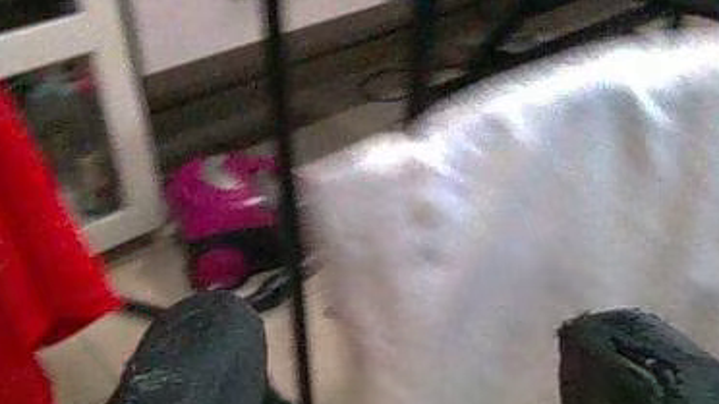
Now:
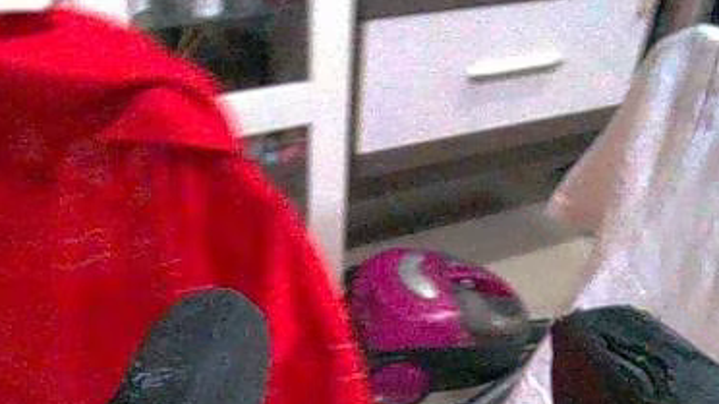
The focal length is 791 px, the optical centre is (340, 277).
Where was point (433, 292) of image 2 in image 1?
[237, 184]
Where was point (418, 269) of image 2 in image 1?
[220, 167]
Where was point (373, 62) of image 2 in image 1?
out of view
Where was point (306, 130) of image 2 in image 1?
[90, 57]
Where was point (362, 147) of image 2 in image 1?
[148, 67]
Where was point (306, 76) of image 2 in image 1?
[79, 8]
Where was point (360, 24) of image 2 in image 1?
out of view
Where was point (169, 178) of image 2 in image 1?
out of view
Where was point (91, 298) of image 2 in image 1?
out of view
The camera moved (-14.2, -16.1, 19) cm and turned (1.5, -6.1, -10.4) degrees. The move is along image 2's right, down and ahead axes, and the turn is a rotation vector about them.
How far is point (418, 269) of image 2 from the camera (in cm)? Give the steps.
Match in image 1: (220, 167)
Lens distortion: small
Without the rotation = (220, 167) rotated by (-1.5, 6.1, 10.4) degrees = (325, 177)
Shift in x = 325 - 418 = -93 px
Pixels from centre = 325 - 340 = -15 px
Depth = (focal length * move right - pixels from centre * move ahead) / shift = (791 * (-14.2) - (-15) * 19) / (-93) = (-11232.2 - (-285)) / (-93) = -10947.2 / (-93) = 117.7 cm
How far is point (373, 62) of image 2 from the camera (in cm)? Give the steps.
Match in image 1: out of view, so can't triangulate
Estimated depth ~ 105.4 cm
